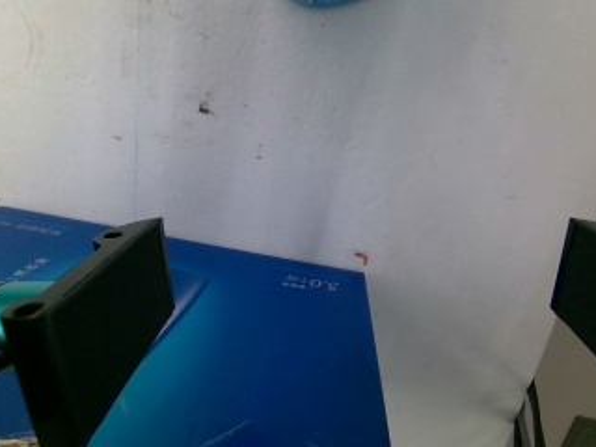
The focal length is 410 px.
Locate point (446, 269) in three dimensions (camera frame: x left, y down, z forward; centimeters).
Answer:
(-10.0, 3.1, 26.5)

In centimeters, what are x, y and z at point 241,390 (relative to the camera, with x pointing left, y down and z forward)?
(2.2, 6.4, 15.6)

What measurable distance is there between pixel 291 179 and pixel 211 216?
2.29 inches

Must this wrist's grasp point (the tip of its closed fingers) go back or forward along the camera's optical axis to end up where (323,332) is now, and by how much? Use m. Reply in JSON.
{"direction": "forward", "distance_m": 0.085}

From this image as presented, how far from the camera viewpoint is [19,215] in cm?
26.6

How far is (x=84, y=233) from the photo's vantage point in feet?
0.834

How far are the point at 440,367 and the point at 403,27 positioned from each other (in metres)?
0.231

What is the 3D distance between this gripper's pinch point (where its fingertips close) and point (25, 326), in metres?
0.077

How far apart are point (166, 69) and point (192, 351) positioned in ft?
0.530

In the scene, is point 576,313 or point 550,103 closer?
point 576,313

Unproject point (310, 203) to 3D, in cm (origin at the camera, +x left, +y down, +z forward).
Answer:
(-0.8, -1.2, 25.9)

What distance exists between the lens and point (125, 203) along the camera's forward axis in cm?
26.9

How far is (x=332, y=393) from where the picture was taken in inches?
6.28

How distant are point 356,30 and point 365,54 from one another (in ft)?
0.046

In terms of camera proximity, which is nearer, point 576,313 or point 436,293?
point 576,313

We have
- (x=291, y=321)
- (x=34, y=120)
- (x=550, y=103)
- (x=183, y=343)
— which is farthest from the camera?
(x=34, y=120)

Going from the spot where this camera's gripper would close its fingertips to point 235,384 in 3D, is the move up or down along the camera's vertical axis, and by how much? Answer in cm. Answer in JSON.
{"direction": "down", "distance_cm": 5.5}

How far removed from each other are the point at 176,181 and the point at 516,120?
0.697 feet

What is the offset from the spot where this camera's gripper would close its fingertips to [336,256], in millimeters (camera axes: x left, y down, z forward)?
(-8, 14, 156)

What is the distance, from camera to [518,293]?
0.875 feet

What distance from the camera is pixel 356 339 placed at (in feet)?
0.641

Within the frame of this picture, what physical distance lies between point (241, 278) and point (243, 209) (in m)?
0.049

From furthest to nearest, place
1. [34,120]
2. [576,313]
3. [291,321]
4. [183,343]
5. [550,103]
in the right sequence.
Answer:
[34,120], [550,103], [291,321], [183,343], [576,313]

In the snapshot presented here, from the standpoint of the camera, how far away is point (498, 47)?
22.1 centimetres

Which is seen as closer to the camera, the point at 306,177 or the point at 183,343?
the point at 183,343

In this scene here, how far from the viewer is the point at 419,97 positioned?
0.766 ft

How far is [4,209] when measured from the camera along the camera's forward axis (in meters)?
0.271
